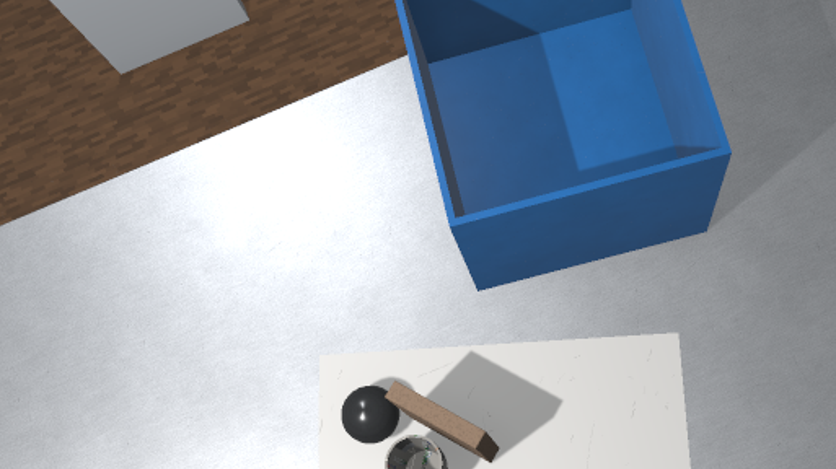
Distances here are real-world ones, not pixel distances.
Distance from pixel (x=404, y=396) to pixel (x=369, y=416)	10 cm
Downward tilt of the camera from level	68 degrees
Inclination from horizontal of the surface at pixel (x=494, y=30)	90 degrees
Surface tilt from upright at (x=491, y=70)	90 degrees
